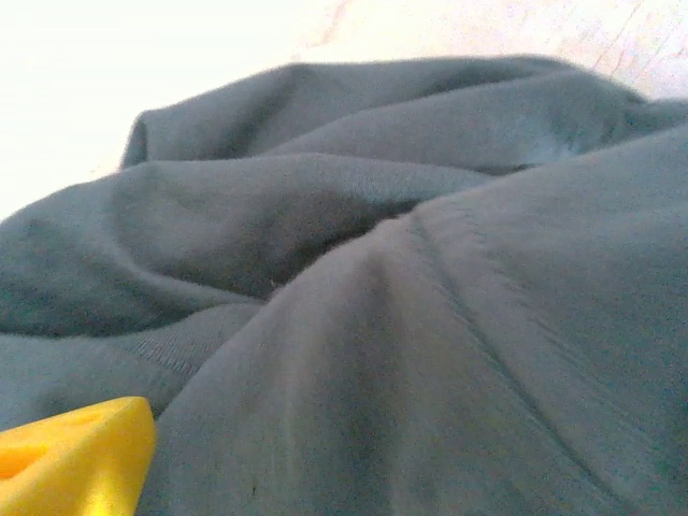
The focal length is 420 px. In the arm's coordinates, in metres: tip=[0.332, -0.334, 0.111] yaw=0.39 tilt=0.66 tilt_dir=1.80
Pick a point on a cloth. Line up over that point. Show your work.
Cloth: at (385, 287)
Spot straight below the gripper: (341, 419)
Error right in the image: about 0.006 m
Error up in the image: about 0.027 m
Image right, in the arm's axes = (cos(yaw), sin(yaw)) = (cos(0.39), sin(0.39)) = (0.925, 0.380)
Image up, in the arm's axes = (-sin(yaw), cos(yaw)) = (-0.380, 0.925)
Move = error right * image right + error up * image up = 0.006 * (0.925, 0.380) + 0.027 * (-0.380, 0.925) = (-0.005, 0.027) m
Goal = tip + move = (0.332, -0.334) + (-0.005, 0.027) = (0.327, -0.307) m
Length of the move = sqrt((-0.005)^2 + 0.027^2) = 0.027 m
Lined up already (within 0.02 m)? 0.027 >= 0.02, so no
